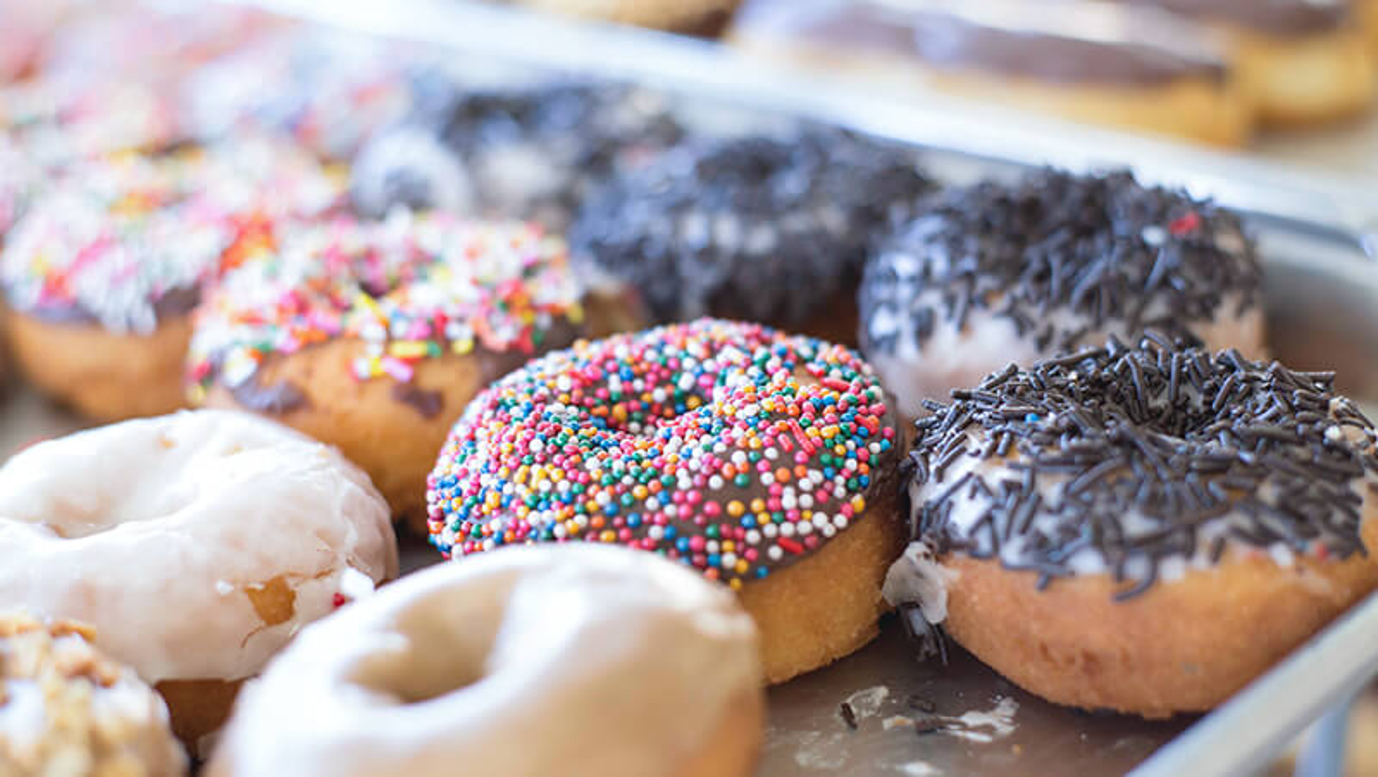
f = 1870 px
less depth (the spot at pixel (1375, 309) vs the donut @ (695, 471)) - The donut @ (695, 471).
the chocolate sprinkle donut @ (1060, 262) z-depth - 41 centimetres.
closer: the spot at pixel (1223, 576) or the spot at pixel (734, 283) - The spot at pixel (1223, 576).
